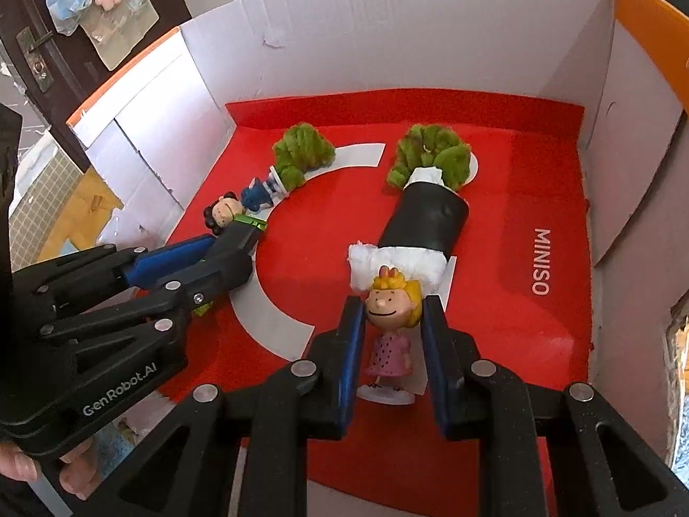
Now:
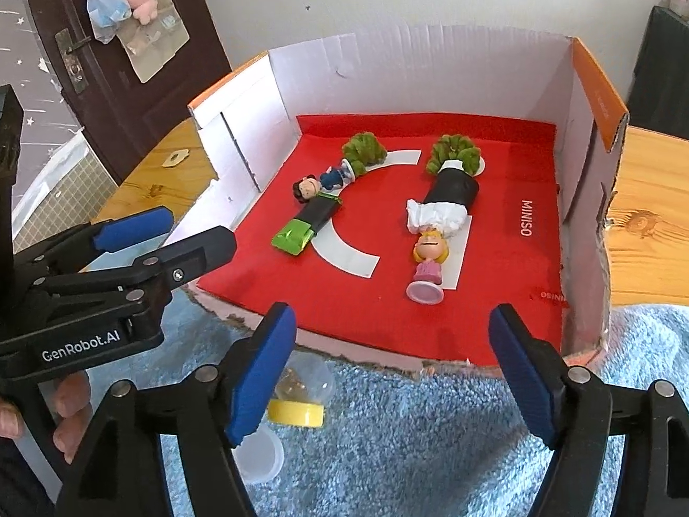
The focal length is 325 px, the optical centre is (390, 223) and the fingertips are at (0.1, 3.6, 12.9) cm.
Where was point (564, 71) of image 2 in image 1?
[599, 25]
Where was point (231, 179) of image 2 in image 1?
[140, 202]
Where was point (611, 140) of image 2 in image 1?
out of view
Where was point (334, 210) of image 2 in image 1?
[259, 245]
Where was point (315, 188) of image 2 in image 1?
[233, 213]
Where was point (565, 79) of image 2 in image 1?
[599, 37]
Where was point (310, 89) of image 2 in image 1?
[236, 68]
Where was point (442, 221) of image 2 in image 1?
[405, 277]
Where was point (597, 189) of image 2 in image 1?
[679, 248]
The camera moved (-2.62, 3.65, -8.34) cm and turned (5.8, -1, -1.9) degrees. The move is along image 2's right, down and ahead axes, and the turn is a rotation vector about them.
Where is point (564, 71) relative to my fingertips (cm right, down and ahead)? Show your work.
Same point in image 1: (599, 25)
Lens distortion: too large to triangulate
Estimated depth: about 20.1 cm
Right of the camera: about 13.2 cm
Down from the camera: about -11.6 cm
Offset = (right, down, depth) - fingertips = (13.2, -11.6, 20.1) - (0.1, 3.6, 12.9) = (13.1, -15.2, 7.2) cm
Between the fingers? no
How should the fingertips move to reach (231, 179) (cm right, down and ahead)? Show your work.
Same point in image 1: (140, 202)
Lens distortion: too large to triangulate
Estimated depth: about 25.9 cm
Right of the camera: about -14.0 cm
Down from the camera: about -3.9 cm
Offset = (right, down, depth) - fingertips = (-14.0, -3.9, 25.9) - (0.1, 3.6, 12.9) = (-14.1, -7.5, 13.0) cm
Between the fingers? no
